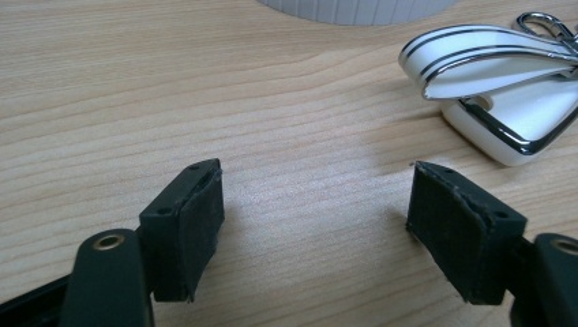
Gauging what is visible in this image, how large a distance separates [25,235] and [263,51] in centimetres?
12.3

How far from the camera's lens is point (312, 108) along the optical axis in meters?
0.131

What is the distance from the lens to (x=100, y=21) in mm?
160

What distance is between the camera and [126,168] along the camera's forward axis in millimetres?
115

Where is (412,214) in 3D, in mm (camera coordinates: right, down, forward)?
(41, 17, 97)

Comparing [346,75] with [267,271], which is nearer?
[267,271]

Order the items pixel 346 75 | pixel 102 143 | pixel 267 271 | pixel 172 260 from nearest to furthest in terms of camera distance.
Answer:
pixel 172 260, pixel 267 271, pixel 102 143, pixel 346 75

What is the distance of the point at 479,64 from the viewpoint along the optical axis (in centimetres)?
10.4

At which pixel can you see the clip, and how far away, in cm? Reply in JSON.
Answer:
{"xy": [491, 87], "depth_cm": 11.2}

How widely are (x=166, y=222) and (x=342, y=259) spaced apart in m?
0.060

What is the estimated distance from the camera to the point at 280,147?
120 mm

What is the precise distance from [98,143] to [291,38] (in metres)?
0.103

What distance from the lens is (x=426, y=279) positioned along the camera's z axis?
0.095 meters

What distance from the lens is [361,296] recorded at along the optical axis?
0.093 metres

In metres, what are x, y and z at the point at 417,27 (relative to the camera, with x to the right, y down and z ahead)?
(0.070, -0.074, 0.160)

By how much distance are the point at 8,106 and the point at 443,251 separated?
0.585ft

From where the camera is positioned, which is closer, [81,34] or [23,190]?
[23,190]

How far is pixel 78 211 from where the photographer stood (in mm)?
106
